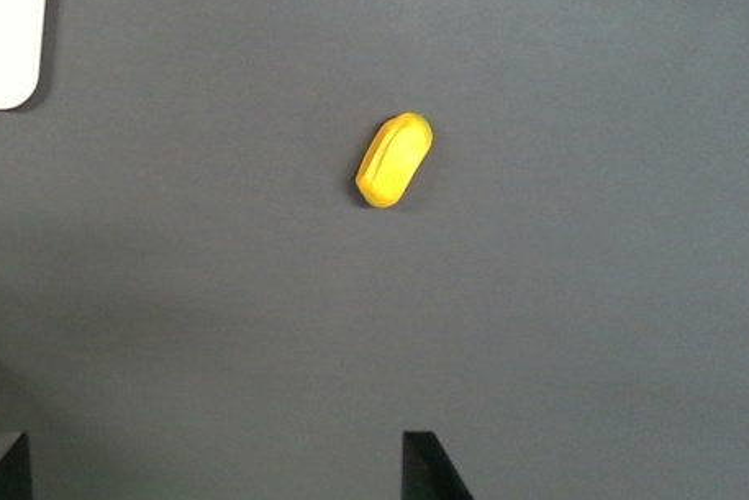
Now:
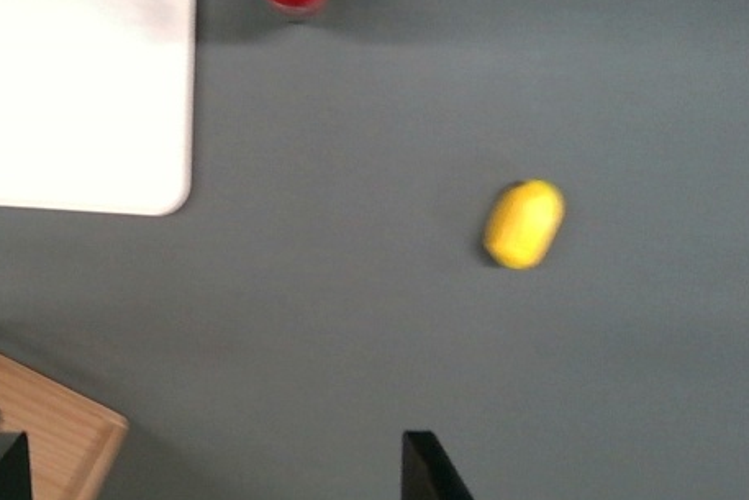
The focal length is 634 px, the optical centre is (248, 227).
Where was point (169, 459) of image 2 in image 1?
[5, 383]
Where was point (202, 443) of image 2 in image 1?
[41, 368]
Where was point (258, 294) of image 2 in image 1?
[109, 209]
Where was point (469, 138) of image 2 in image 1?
[346, 61]
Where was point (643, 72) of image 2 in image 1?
[533, 9]
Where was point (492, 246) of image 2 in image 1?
[357, 179]
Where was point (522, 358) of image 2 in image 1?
[385, 307]
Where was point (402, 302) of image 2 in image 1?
[263, 234]
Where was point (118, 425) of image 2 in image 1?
out of view
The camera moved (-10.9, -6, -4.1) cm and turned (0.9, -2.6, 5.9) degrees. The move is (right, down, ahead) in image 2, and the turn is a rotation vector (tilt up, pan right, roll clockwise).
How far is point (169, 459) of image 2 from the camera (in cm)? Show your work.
Same point in image 1: (5, 383)
Lens distortion: small
Corrected for the turn = (5, 383) rotated by (-0.9, 2.6, -5.9) degrees = (54, 414)
Disparity in x = 54 - 169 = -115 px
Pixels from centre = 54 - 248 = -194 px
Depth = (focal length · move right - pixels from centre · move ahead) / disparity = (634 · (-10.9) - (-194) · (-4.1)) / (-115) = (-6910.6 - 795.4) / (-115) = -7706 / (-115) = 67.0 cm
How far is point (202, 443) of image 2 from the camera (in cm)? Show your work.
Same point in image 1: (41, 368)
Lens distortion: small
Corrected for the turn = (41, 368) rotated by (-0.9, 2.6, -5.9) degrees = (87, 395)
Disparity in x = 87 - 202 = -115 px
Pixels from centre = 87 - 248 = -161 px
Depth = (focal length · move right - pixels from centre · move ahead) / disparity = (634 · (-10.9) - (-161) · (-4.1)) / (-115) = (-6910.6 - 660.1) / (-115) = -7570.7 / (-115) = 65.8 cm
